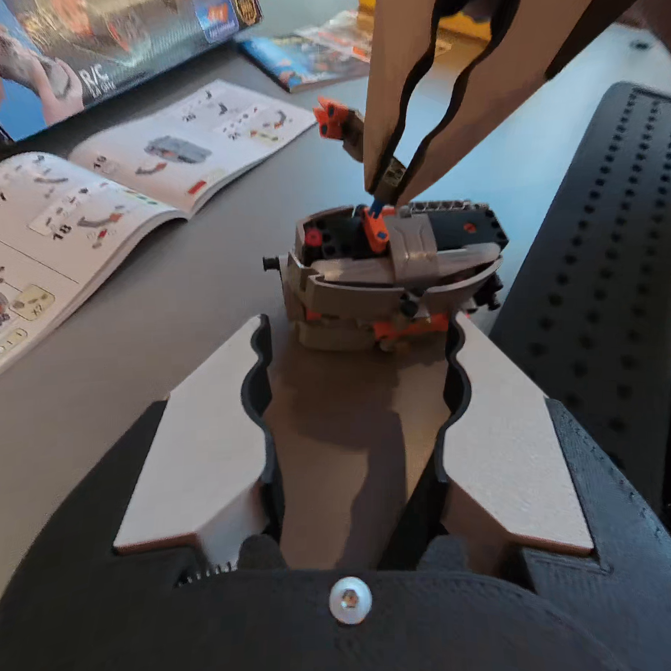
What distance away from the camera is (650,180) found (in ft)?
0.94

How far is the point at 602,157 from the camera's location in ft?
1.00

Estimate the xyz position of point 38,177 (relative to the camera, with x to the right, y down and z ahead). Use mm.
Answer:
(-201, -107, 270)

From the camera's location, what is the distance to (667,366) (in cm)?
18.9

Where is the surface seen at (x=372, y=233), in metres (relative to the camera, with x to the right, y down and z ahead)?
(0.018, -0.046, 0.167)

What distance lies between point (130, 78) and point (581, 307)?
1.352ft

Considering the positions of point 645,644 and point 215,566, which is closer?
point 645,644

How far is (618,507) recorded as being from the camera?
0.199 feet

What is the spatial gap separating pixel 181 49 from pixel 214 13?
0.06 metres

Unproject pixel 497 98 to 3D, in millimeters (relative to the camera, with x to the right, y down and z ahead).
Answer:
(57, -81, 124)

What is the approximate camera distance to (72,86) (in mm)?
312

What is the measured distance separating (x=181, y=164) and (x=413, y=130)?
0.22 m

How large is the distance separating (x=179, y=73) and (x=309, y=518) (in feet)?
1.51

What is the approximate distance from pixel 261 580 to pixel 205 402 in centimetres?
4.9

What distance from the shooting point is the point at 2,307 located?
0.23 metres

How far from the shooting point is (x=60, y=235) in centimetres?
24.7

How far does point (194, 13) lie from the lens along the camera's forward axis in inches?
14.91

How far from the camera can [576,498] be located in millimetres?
63

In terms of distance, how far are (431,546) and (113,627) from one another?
4.8 cm

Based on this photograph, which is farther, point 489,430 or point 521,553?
point 489,430
